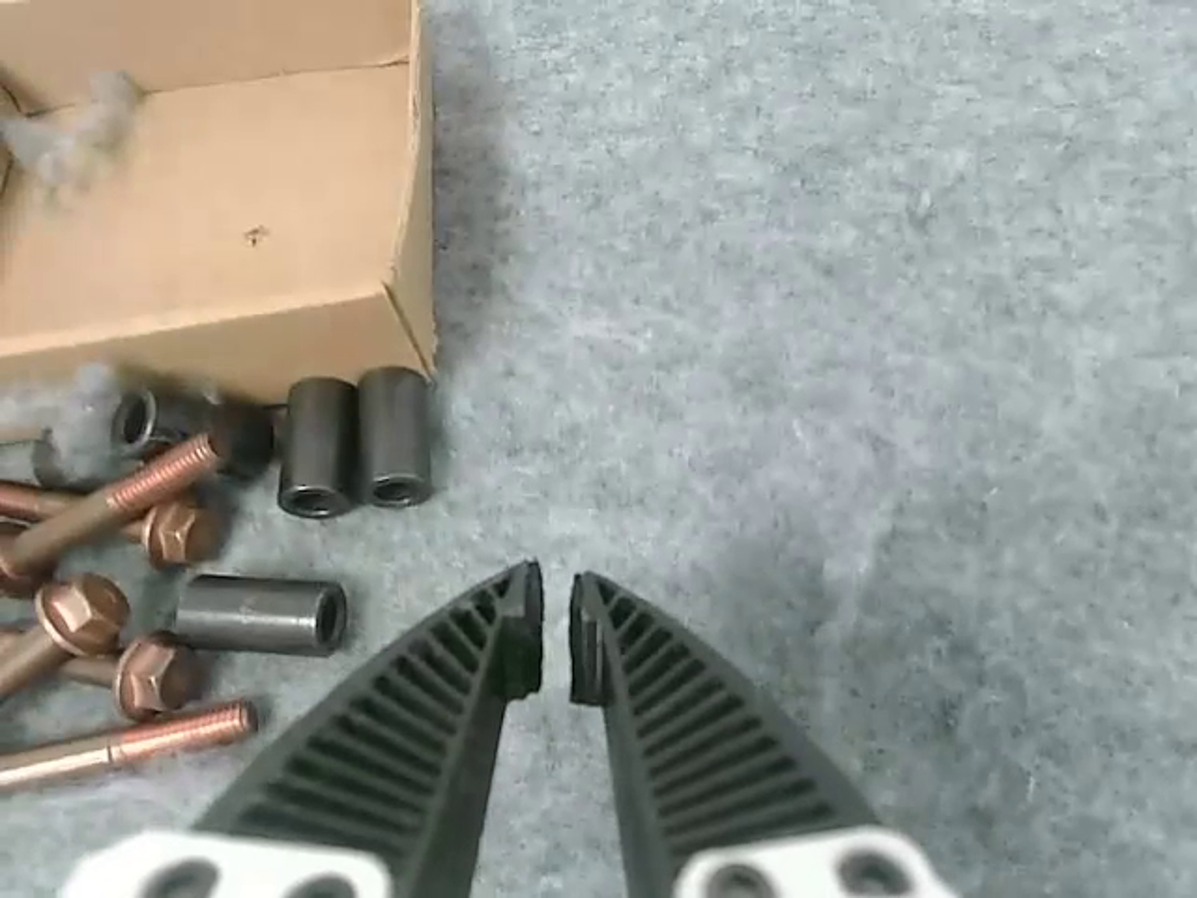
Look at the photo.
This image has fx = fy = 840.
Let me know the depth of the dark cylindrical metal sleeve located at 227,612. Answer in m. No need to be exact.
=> 0.20 m
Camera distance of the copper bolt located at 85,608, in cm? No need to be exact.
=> 19 cm
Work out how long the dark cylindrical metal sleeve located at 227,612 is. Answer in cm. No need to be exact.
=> 4 cm
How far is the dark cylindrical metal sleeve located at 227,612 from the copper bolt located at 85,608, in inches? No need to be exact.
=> 1 in
